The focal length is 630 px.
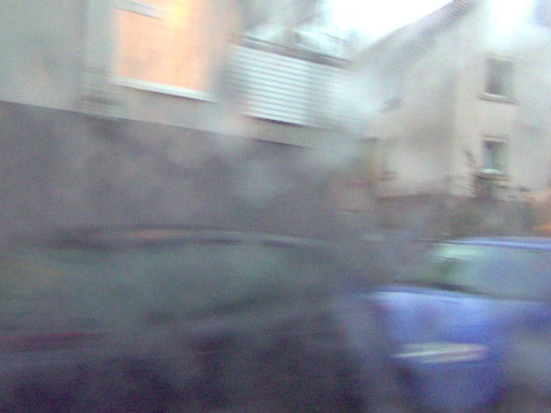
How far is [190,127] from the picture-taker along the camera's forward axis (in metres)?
7.92

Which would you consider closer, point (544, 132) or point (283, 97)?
point (283, 97)

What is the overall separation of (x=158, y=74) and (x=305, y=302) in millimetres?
4790

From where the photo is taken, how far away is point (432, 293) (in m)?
5.52

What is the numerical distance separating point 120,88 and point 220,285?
4246 mm

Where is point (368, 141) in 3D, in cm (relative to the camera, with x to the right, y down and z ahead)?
(354, -244, 2572)

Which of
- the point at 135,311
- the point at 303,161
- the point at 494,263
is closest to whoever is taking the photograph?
the point at 135,311

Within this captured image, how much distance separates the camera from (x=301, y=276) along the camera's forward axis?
3.86m

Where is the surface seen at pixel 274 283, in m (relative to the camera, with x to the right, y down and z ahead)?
(-0.02, 0.45, 3.88)

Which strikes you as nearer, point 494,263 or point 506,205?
point 494,263

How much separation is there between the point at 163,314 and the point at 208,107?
16.7 feet

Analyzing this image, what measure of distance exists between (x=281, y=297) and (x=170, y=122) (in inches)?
179

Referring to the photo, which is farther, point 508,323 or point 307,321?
point 508,323

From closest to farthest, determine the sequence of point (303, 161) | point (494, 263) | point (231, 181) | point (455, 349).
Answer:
point (455, 349) < point (494, 263) < point (231, 181) < point (303, 161)

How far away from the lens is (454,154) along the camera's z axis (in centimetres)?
2285

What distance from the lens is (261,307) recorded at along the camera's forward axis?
3514 millimetres

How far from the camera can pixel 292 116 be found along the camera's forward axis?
8955 mm

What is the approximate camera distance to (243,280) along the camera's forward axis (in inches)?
156

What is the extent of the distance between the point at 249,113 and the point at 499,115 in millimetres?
17016

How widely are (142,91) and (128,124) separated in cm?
43

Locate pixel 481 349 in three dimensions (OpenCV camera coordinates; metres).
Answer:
(1.45, 1.00, 4.84)

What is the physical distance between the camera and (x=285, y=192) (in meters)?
9.03

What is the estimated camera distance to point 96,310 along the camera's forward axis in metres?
2.95
